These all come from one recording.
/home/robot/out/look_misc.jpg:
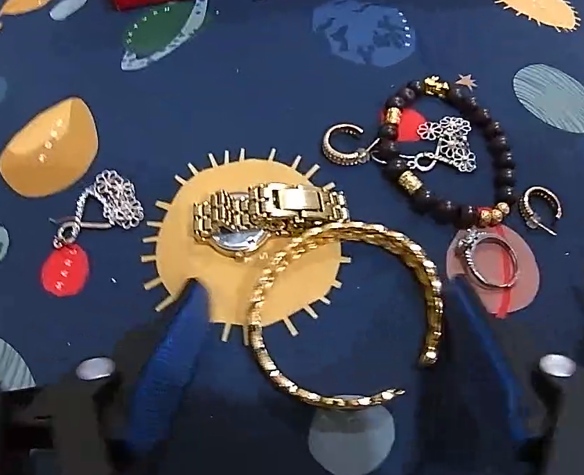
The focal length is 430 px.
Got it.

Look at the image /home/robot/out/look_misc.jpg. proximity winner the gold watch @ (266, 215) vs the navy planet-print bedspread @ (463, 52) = gold watch
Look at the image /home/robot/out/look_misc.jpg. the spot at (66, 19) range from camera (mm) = 195
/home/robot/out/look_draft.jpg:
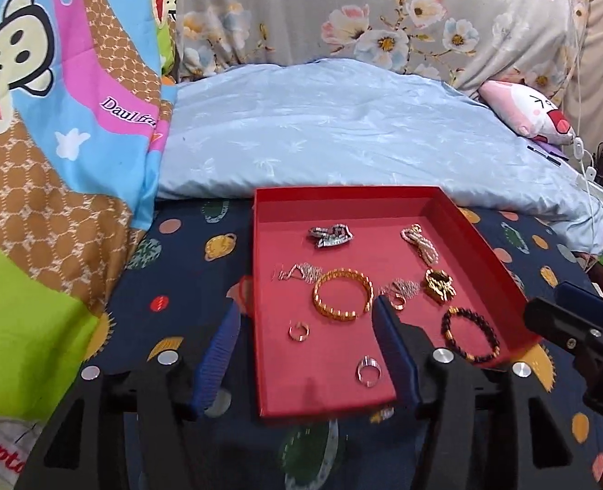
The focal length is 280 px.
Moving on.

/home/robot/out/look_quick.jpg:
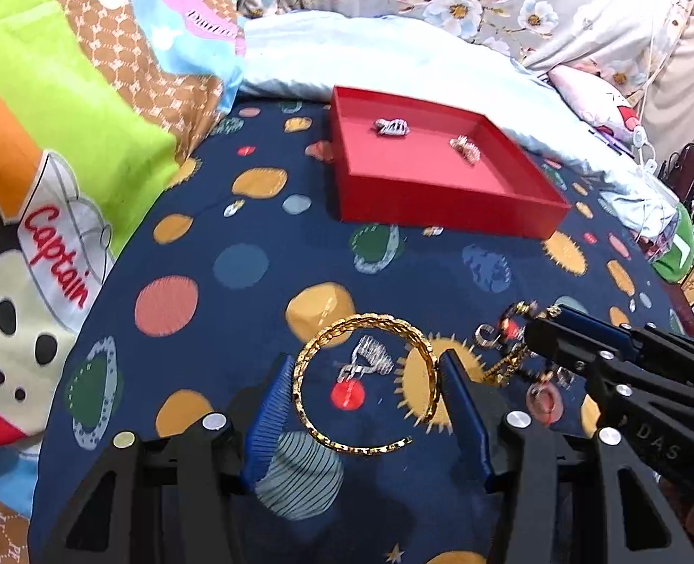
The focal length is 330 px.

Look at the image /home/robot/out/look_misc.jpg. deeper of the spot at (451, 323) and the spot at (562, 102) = spot at (562, 102)
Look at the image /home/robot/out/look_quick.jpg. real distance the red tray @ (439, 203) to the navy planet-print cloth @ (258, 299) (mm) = 167
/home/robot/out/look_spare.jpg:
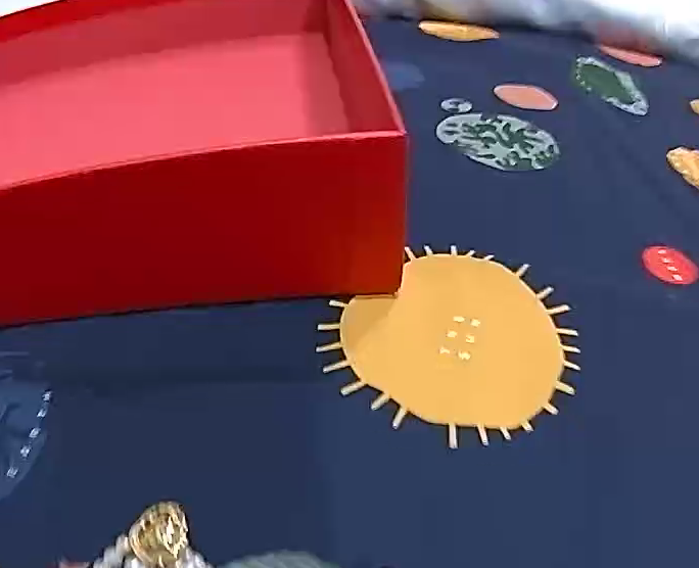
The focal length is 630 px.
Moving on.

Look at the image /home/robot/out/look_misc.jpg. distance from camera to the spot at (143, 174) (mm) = 148
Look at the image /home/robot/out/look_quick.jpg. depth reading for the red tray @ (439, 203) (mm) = 266
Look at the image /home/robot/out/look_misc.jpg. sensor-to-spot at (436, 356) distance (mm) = 118
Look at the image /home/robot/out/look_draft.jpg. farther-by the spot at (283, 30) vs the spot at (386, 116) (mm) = 215
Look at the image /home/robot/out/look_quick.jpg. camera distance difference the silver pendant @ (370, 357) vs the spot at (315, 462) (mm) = 47
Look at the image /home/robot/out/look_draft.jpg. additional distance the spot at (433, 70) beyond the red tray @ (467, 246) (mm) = 624
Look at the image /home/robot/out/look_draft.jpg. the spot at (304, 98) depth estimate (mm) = 654
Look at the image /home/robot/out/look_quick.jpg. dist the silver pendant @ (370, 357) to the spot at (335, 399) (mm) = 36
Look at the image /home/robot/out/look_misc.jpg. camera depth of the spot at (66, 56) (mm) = 180
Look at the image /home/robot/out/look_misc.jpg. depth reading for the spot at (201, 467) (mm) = 105
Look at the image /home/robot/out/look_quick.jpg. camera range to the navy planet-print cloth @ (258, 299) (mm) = 213
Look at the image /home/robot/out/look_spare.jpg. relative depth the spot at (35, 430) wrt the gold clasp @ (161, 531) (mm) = 26
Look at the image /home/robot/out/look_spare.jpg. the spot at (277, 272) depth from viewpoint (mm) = 173
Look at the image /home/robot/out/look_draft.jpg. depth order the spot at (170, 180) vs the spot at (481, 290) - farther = spot at (170, 180)
